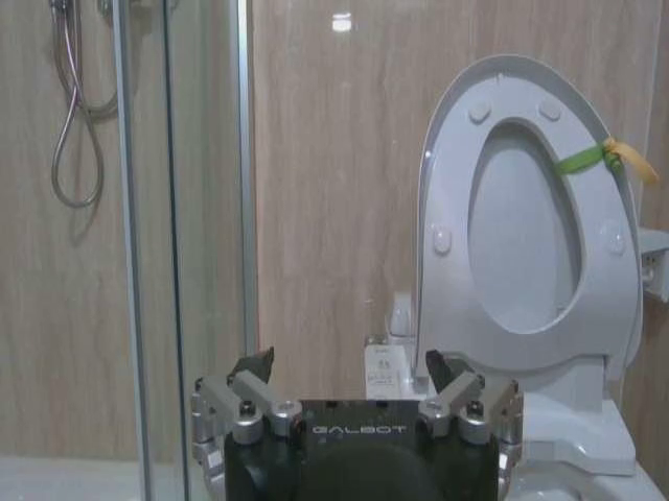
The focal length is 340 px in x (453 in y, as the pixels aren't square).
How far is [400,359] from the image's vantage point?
0.63 metres

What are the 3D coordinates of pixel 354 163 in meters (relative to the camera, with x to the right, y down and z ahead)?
(0.047, -0.178, 0.914)

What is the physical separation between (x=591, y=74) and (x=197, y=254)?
102.9cm

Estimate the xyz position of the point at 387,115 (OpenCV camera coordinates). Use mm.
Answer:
(135, -275, 909)

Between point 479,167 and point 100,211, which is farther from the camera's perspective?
point 100,211

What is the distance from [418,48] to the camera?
0.90m

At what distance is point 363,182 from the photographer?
91.3 centimetres

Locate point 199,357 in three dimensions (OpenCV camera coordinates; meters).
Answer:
(-0.295, 0.172, 0.711)

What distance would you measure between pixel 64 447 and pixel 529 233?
1.29 m

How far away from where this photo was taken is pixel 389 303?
907 mm

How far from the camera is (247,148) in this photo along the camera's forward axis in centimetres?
89.3

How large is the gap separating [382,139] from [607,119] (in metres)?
0.59

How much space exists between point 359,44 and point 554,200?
22.30 inches

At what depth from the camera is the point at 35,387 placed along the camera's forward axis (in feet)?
3.14

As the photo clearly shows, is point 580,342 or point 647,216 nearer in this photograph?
point 580,342

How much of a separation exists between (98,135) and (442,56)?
0.98 metres

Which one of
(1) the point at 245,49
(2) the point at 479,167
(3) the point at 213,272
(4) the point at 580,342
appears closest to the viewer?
(4) the point at 580,342

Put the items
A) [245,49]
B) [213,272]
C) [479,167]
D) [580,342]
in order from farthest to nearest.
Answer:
[245,49] > [213,272] > [479,167] > [580,342]

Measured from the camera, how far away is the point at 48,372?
0.96 metres

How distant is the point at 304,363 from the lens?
36.08 inches

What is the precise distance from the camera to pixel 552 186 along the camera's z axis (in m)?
0.65

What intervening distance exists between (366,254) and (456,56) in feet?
1.52

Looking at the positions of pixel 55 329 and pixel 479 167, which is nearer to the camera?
pixel 479 167
